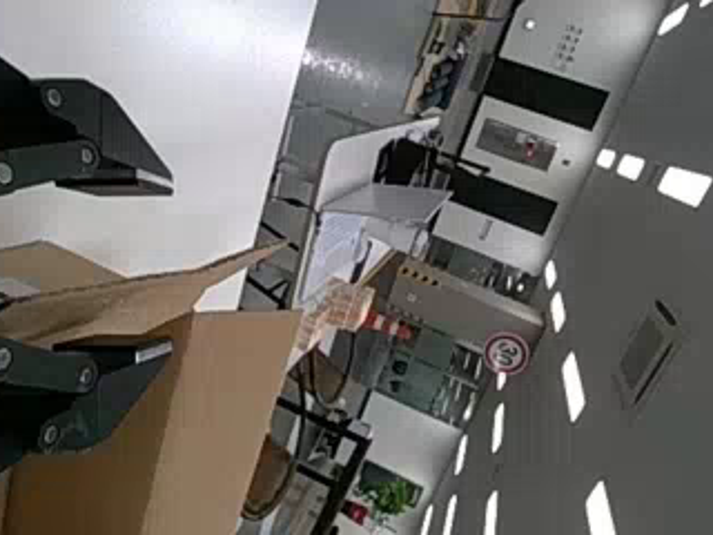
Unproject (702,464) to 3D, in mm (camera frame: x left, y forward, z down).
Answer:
(-1995, 2694, 1138)

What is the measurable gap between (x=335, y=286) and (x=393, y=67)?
292.9 centimetres

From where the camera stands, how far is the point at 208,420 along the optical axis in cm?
28.0

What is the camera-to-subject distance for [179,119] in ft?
1.242

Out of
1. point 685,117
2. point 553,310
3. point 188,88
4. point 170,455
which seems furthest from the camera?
point 553,310

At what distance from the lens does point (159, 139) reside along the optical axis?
36.9 cm

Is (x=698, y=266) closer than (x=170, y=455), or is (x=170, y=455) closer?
(x=170, y=455)

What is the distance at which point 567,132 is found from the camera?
31.791 ft

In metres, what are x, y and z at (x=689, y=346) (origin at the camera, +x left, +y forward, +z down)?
(-2.371, 3.337, 0.564)

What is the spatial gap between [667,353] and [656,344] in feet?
0.745

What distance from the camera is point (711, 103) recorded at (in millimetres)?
4826

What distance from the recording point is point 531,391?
7.281m

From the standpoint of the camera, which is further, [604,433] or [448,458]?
[448,458]

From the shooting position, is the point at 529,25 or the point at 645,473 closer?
the point at 645,473

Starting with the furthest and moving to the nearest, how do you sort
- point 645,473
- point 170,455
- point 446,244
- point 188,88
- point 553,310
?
point 446,244 > point 553,310 > point 645,473 > point 188,88 > point 170,455

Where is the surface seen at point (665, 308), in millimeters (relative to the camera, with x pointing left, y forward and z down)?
(-2564, 3905, 343)

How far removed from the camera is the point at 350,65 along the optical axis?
120.19 inches

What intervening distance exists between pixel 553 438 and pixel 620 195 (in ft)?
12.181

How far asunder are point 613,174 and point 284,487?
7.891m

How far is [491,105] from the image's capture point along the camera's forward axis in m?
10.083

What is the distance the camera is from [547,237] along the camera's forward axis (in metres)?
10.345

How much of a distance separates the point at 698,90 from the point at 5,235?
682.2cm

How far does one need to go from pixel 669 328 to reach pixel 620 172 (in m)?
4.494
